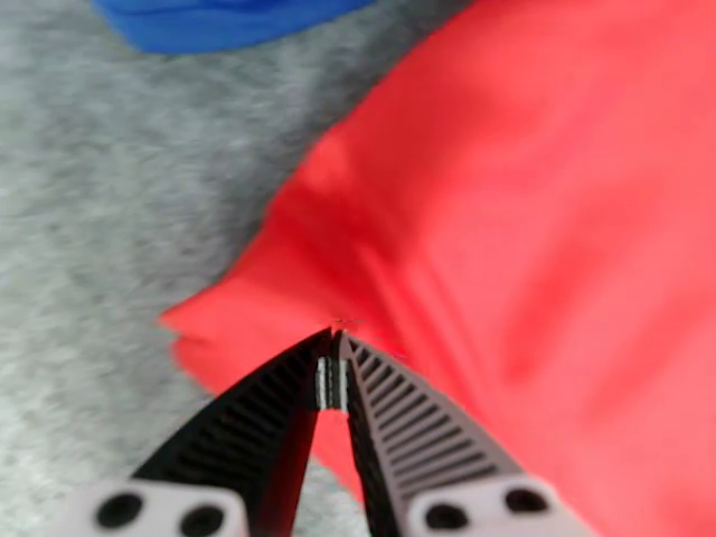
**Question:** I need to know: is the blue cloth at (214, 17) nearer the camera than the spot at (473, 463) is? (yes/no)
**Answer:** no

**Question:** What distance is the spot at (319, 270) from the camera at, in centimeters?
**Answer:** about 13.8cm

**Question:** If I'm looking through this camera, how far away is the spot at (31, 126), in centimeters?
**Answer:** about 12.3cm

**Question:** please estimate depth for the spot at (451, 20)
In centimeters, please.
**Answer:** about 11.7cm

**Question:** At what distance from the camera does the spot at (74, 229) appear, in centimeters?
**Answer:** about 13.4cm

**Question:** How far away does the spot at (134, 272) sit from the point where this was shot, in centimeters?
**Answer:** about 13.9cm

